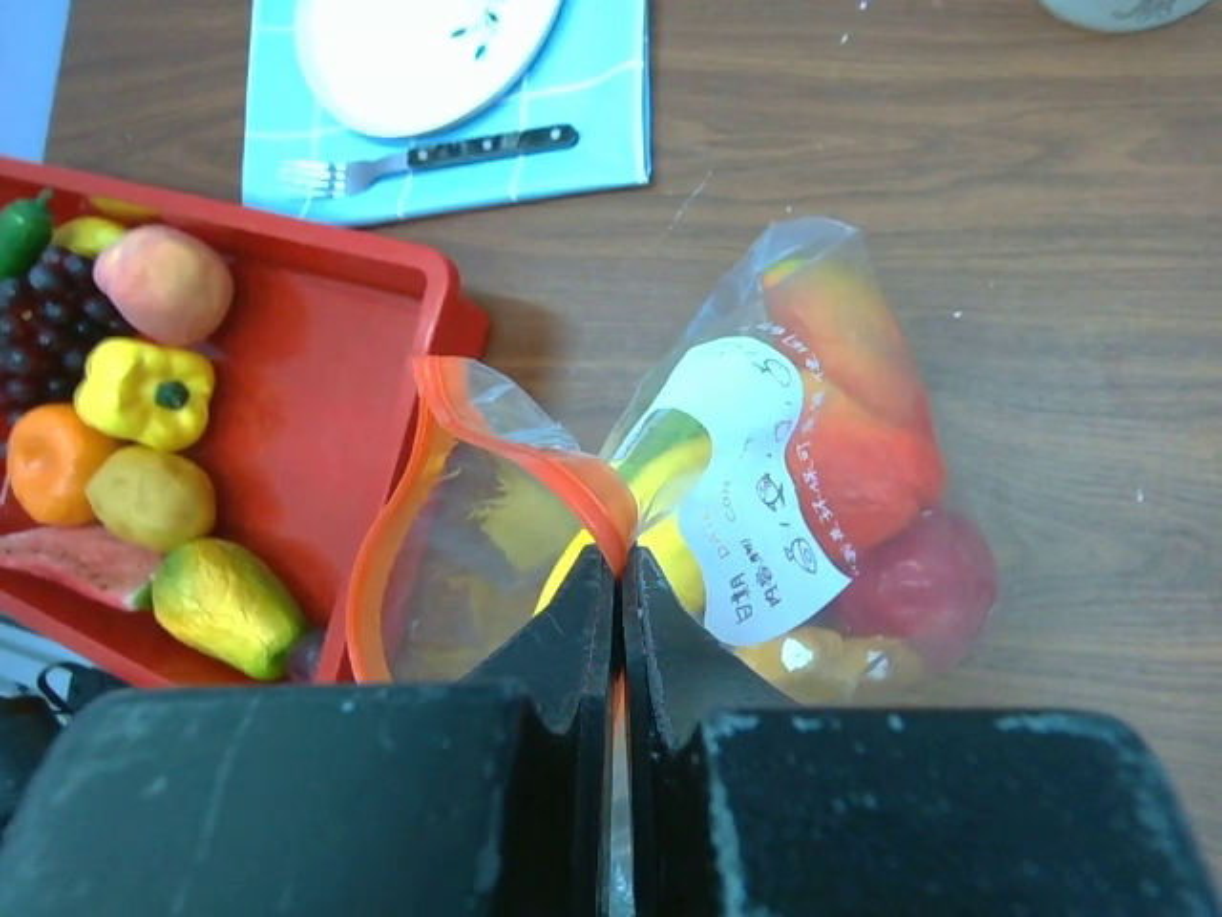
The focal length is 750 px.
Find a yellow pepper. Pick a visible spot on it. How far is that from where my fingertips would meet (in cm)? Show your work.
Where the fingertips would meet: at (619, 561), depth ≈ 14.9 cm
Yellow pepper: at (142, 392), depth ≈ 48.3 cm
Ahead = object depth - fingertip depth = 48.3 - 14.9 = 33.4 cm
Right of the fingertips ≈ -31.3 cm
Down from the fingertips ≈ -6.8 cm
Distance = sqrt(ahead^2 + right^2 + down^2) = sqrt(33.4^2 + (-31.3)^2 + (-6.8)^2) = 46.3 cm
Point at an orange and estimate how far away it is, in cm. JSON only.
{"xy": [58, 453], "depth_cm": 50.9}
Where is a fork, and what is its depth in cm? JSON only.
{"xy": [302, 176], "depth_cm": 52.1}
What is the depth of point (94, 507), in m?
0.49
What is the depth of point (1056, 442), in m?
0.36
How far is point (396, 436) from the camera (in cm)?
39.6
